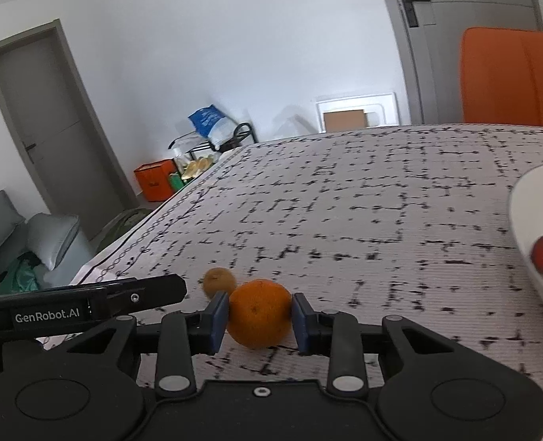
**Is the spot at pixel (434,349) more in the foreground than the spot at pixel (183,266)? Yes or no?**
Yes.

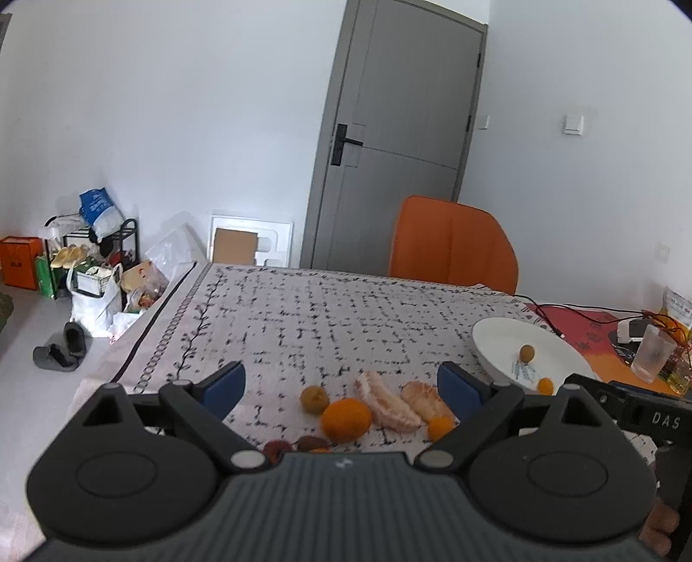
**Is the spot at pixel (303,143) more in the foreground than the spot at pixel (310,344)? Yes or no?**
No.

